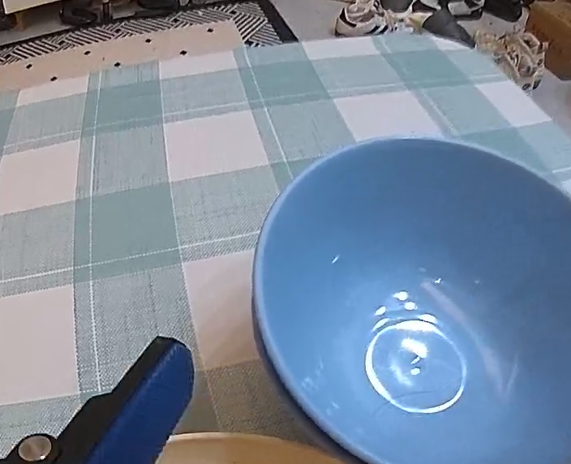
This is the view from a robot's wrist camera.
shallower of pixel (289, 17) and the big blue bowl at (443, 332): the big blue bowl at (443, 332)
pixel (452, 323) distance from viewpoint: 291 mm
which farther pixel (348, 279) or pixel (164, 30): pixel (164, 30)
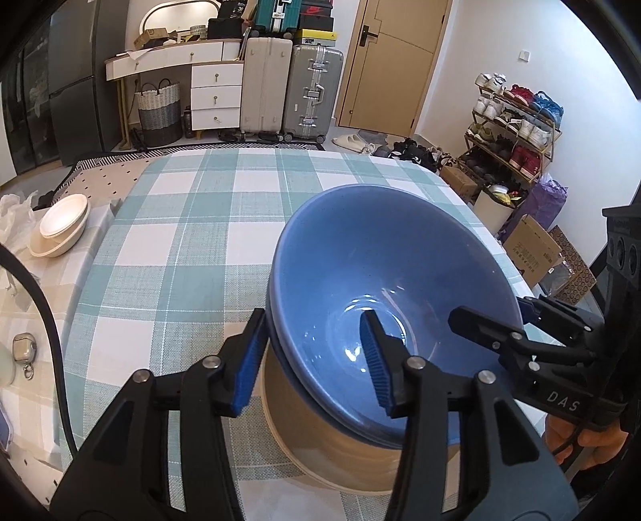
shallower of pixel (376, 331) and pixel (443, 93): pixel (376, 331)
pixel (501, 300) distance from viewpoint: 164 mm
which farther pixel (111, 210) or pixel (182, 79): pixel (182, 79)
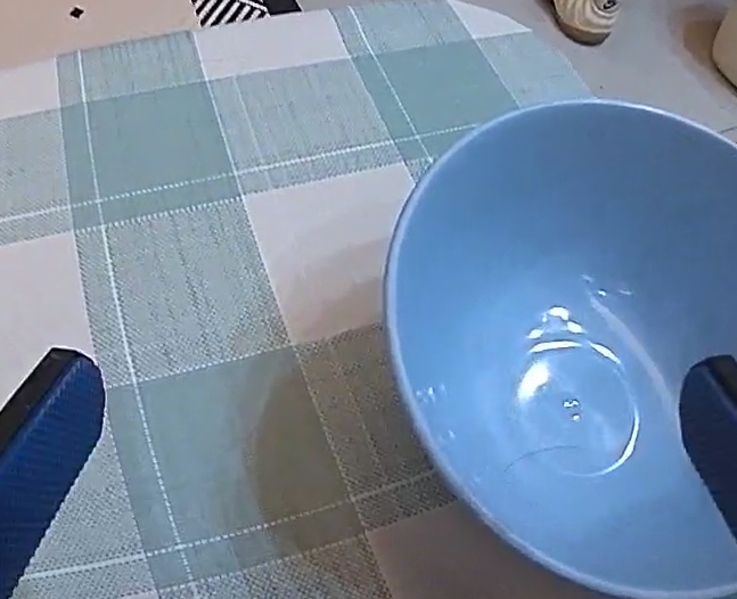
shallower of pixel (3, 7) and pixel (62, 241): pixel (62, 241)
pixel (60, 314) distance from viewpoint: 294 mm
which farther pixel (735, 112) or pixel (368, 200): pixel (735, 112)
